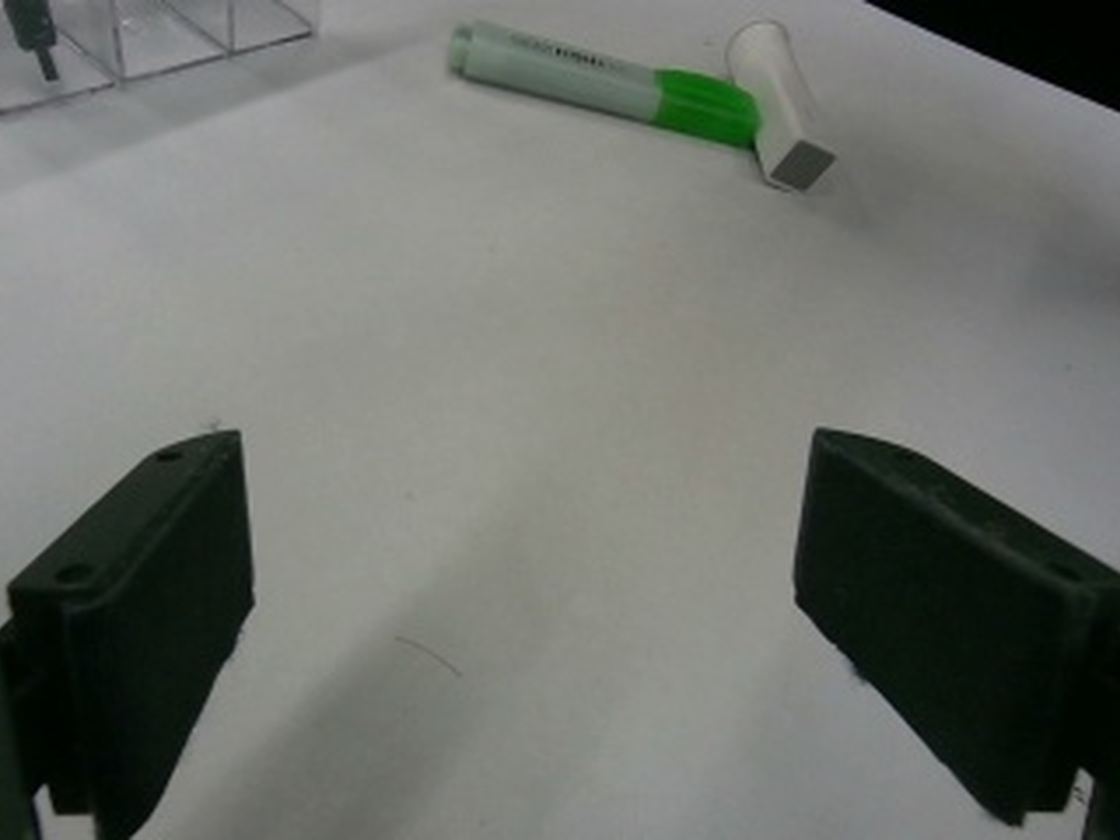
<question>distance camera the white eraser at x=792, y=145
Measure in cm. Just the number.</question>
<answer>27.0</answer>
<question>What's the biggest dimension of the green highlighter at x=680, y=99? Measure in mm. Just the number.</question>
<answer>120</answer>
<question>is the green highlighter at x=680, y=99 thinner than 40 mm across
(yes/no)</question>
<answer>yes</answer>
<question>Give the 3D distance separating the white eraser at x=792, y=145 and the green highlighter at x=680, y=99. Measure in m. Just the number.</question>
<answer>0.046</answer>
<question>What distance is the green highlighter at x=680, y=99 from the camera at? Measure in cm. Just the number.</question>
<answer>28.8</answer>
